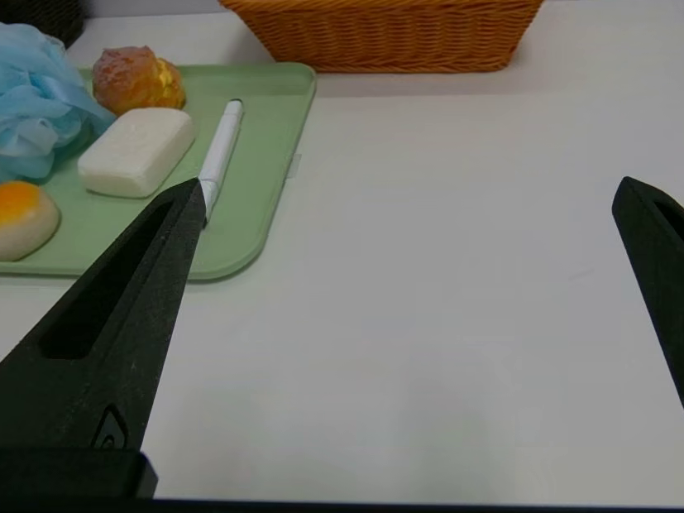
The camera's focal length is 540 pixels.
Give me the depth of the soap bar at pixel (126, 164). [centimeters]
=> 38.6 cm
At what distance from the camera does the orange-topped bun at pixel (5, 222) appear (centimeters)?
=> 34.7 cm
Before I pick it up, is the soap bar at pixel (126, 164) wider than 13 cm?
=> no
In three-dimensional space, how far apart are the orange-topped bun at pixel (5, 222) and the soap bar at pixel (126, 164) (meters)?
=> 0.085 m
